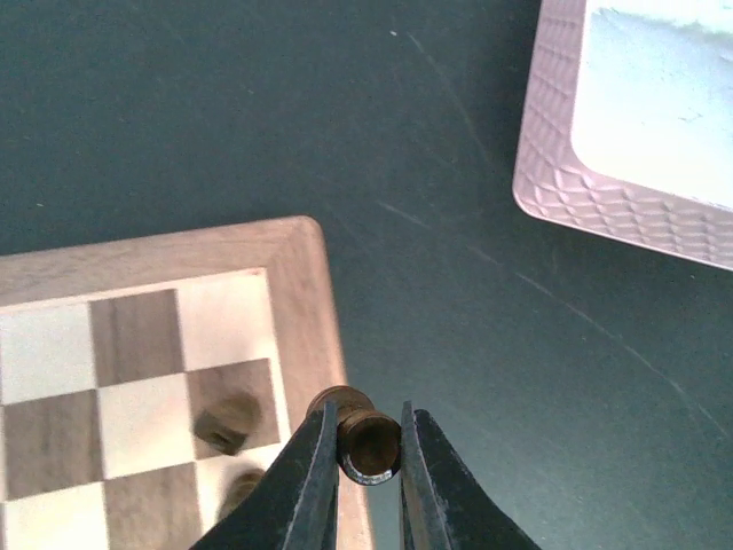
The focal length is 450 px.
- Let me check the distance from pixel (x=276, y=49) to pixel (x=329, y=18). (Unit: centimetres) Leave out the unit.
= 3.2
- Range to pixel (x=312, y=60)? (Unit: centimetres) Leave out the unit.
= 21.6
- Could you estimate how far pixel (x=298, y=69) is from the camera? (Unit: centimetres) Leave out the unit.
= 21.4
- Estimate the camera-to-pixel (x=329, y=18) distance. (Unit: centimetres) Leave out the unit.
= 22.1
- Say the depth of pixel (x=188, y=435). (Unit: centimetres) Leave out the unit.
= 15.5
